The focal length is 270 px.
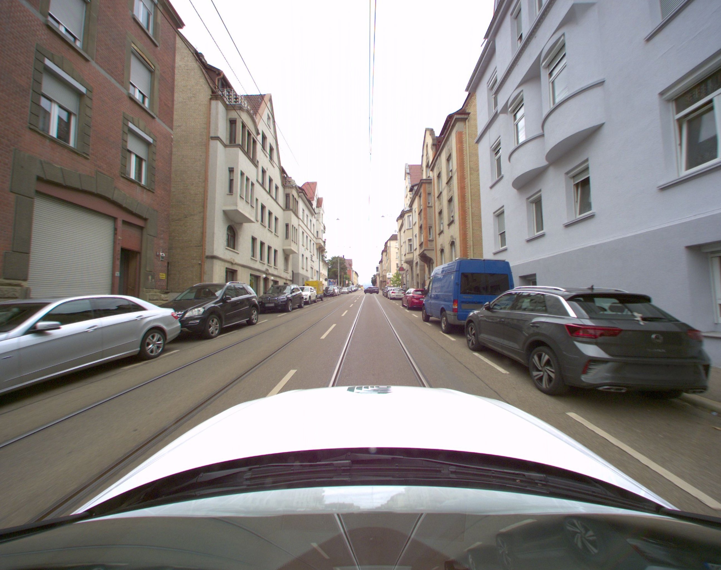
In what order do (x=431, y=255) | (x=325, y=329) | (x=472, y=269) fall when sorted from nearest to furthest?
(x=472, y=269), (x=325, y=329), (x=431, y=255)

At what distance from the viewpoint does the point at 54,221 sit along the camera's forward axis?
7.90 metres

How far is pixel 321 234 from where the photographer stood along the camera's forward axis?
4734 cm

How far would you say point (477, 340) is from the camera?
628 centimetres

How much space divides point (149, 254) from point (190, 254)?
4912 millimetres

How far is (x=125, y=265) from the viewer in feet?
35.1

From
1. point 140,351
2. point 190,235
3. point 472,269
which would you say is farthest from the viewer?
point 190,235

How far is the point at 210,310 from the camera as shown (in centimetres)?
819

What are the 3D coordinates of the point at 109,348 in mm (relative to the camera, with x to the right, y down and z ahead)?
(-4745, 1193, 5003)

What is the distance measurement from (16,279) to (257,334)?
234 inches

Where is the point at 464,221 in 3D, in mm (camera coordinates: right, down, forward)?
(6359, -3896, 17318)

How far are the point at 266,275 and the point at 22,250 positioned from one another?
16.8 m

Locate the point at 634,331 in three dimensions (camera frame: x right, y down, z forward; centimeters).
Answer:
(330, 58, 331)

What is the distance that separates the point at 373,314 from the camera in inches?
576

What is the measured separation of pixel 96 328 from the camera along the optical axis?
4.78 meters

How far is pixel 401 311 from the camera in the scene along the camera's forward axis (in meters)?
16.0

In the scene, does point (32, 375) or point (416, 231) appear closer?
point (32, 375)

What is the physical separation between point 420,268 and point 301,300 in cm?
1683

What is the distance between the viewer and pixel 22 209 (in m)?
6.96

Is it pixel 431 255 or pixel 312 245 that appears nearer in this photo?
pixel 431 255

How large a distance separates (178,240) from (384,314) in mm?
12715

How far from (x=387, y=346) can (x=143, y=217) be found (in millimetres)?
10921

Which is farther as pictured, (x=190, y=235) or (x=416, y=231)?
(x=416, y=231)
